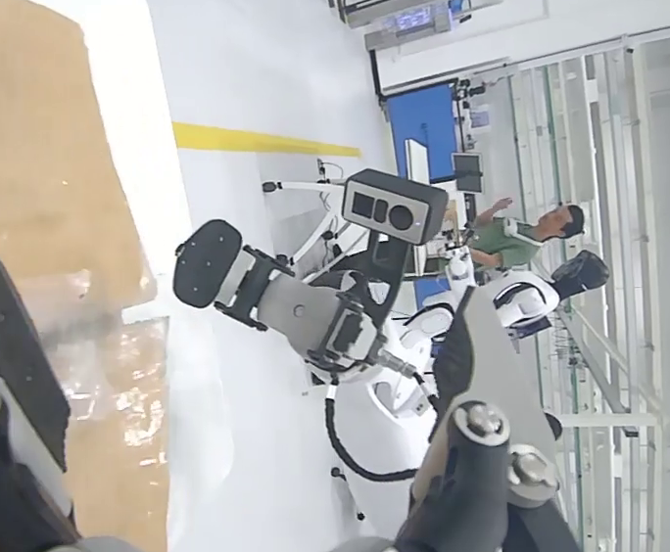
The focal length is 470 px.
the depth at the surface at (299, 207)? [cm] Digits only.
295.0
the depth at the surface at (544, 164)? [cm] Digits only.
668.0
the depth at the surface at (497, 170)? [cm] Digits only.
677.8
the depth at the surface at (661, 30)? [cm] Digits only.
497.6
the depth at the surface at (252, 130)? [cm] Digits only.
235.5
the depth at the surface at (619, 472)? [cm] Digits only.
664.5
